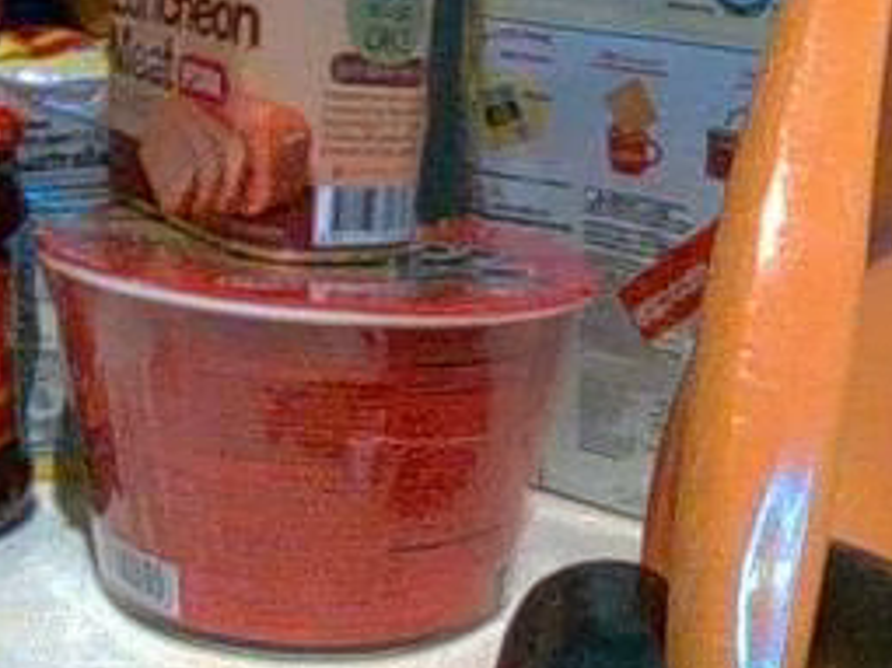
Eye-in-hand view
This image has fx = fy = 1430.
Verify: width of the red noodle cup at (316, 438) > 42mm? (Y/N)

Y

